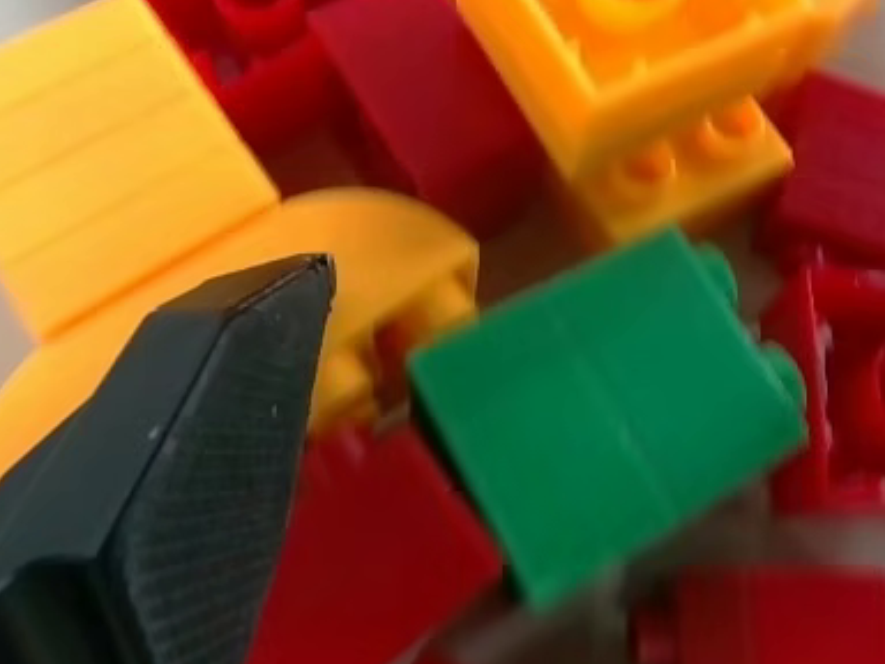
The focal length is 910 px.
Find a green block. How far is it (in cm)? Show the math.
Pixel: (609, 400)
Opposite edges: (466, 488), (741, 324)
Span in the image = sqrt((741 - 466)^2 + (488 - 324)^2) = 320 px
Physical span ≈ 3.9 cm
Depth = focal length * physical span / span in the image = 910 * 3.9 / 320 = 11.1 cm
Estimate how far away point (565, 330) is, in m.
0.11
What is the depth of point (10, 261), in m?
0.11
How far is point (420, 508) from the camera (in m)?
0.10
